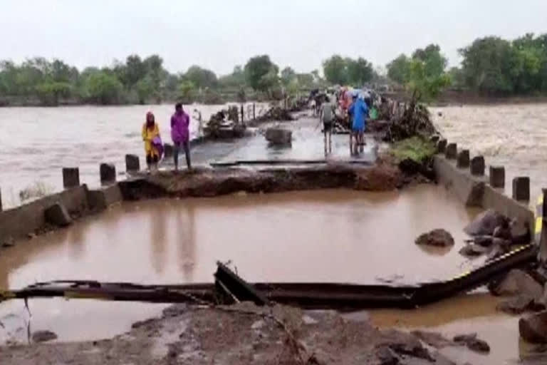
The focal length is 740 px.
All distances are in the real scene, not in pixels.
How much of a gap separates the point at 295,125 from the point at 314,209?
18055 millimetres

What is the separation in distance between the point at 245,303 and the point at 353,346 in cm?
127

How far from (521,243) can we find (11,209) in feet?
25.2

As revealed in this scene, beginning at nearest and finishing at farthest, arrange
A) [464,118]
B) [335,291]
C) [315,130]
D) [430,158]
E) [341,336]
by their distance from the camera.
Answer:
[341,336]
[335,291]
[430,158]
[315,130]
[464,118]

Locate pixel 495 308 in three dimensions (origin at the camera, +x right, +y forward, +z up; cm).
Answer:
(240, 800, -136)

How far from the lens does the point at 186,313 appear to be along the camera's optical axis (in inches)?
268

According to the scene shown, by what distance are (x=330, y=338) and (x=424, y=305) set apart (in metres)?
2.37

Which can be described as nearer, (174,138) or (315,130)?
(174,138)

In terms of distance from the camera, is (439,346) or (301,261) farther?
(301,261)

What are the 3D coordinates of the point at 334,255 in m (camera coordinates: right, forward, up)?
(0.85, 10.34, -1.02)

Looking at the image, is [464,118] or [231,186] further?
[464,118]

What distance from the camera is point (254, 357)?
5457mm

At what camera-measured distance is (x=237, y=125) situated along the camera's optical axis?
27469mm

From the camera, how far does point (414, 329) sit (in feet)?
24.2

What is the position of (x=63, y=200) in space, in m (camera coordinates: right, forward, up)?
(-3.83, 13.52, -0.33)

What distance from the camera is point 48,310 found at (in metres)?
8.20

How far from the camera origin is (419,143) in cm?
1995

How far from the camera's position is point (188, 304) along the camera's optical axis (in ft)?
24.6

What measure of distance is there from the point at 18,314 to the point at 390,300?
4.06 metres

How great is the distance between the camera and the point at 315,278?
9.11 metres

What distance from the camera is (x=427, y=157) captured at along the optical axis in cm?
1856

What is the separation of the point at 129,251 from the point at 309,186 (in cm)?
577

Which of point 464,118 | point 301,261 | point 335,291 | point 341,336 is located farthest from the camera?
point 464,118
